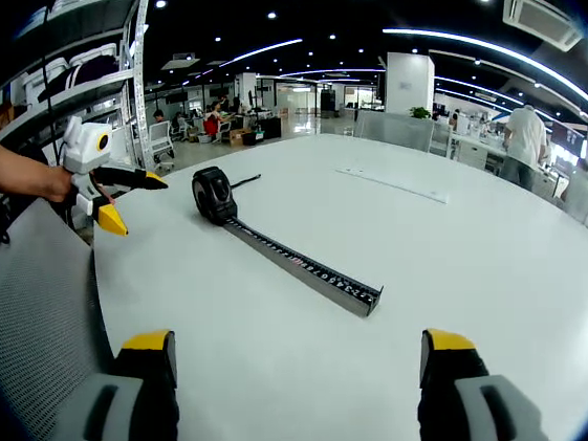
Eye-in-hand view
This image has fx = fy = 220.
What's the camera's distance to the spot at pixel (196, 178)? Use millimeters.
342 millimeters, roughly.
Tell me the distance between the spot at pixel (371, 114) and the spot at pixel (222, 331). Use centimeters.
approx 124.9 centimeters
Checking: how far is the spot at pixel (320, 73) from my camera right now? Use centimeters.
534.6 centimeters or so.
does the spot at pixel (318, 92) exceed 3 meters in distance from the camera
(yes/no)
yes
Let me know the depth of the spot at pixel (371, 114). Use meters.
The spot at pixel (371, 114) sits about 1.090 meters away.
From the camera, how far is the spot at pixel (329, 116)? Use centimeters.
The depth is 546.9 centimeters.
